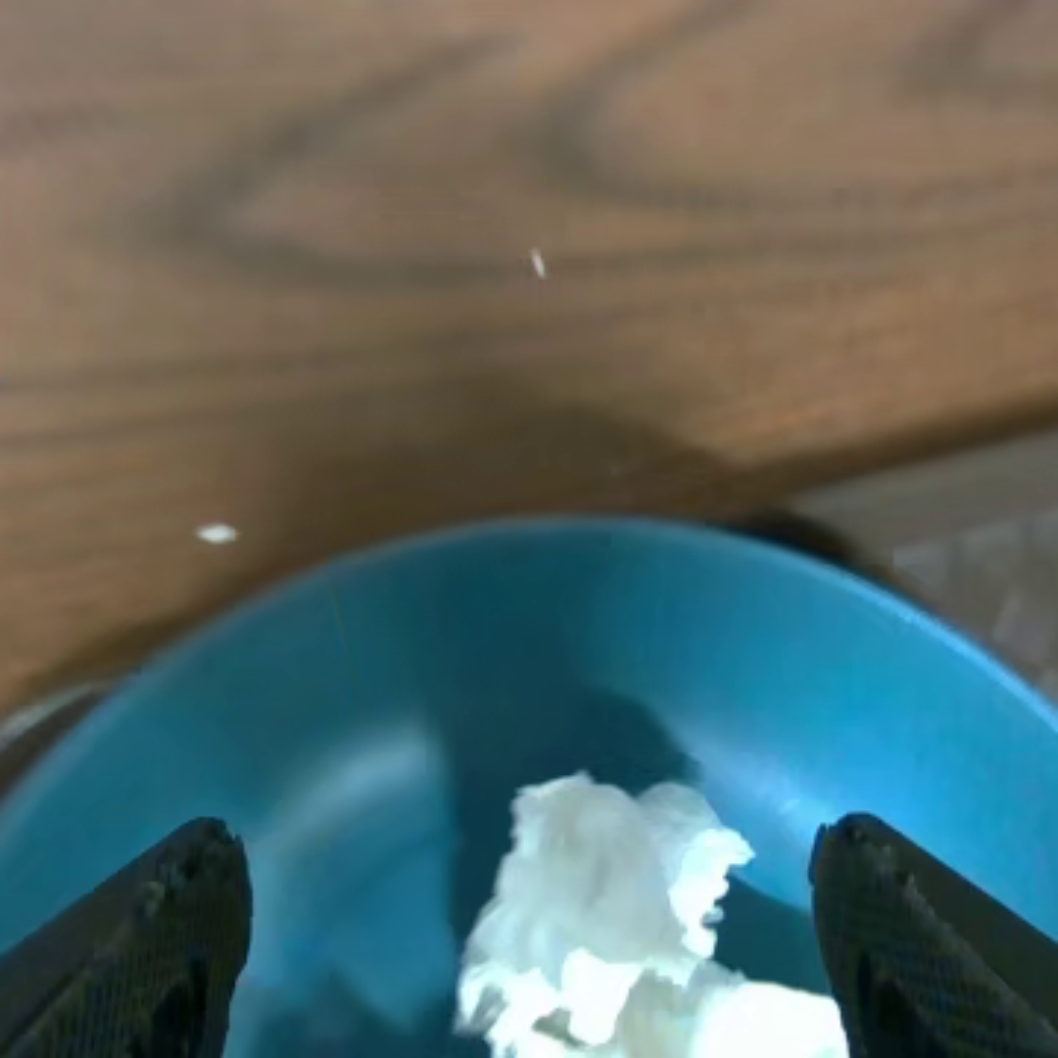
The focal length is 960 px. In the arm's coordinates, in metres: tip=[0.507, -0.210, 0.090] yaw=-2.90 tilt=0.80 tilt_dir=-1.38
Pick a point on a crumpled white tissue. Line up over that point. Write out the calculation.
Crumpled white tissue: pixel (606, 918)
Going straight down, the gripper lands at: (492, 867)
Error right in the picture ≈ 0.017 m
Error up in the picture ≈ -0.007 m
Picture right, in the arm's axes = (cos(yaw), sin(yaw)) = (cos(-2.90), sin(-2.90)) = (-0.971, -0.239)
Picture up, in the arm's axes = (-sin(yaw), cos(yaw)) = (0.239, -0.971)
Move = error right · picture right + error up · picture up = 0.017 · (-0.971, -0.239) + (-0.007) · (0.239, -0.971) = (-0.018, 0.003) m
Goal = tip + move = (0.507, -0.210) + (-0.018, 0.003) = (0.489, -0.207) m
Length of the move = √((-0.018)² + 0.003²) = 0.018 m
Lined up to begin with (within 0.02 m)? 0.018 < 0.02, so yes
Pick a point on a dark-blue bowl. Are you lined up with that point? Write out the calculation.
Dark-blue bowl: pixel (345, 692)
Going straight down, the gripper lands at: (492, 867)
Error right in the picture ≈ -0.028 m
Error up in the picture ≈ 0.029 m
Picture right, in the arm's axes = (cos(yaw), sin(yaw)) = (cos(-2.90), sin(-2.90)) = (-0.971, -0.239)
Picture up, in the arm's axes = (-sin(yaw), cos(yaw)) = (0.239, -0.971)
Move = error right · picture right + error up · picture up = -0.028 · (-0.971, -0.239) + 0.029 · (0.239, -0.971) = (0.034, -0.021) m
Goal = tip + move = (0.507, -0.210) + (0.034, -0.021) = (0.541, -0.231) m
Length of the move = √(0.034² + (-0.021)²) = 0.040 m
Lined up (within 0.02 m)? 0.040 ≥ 0.02, so no
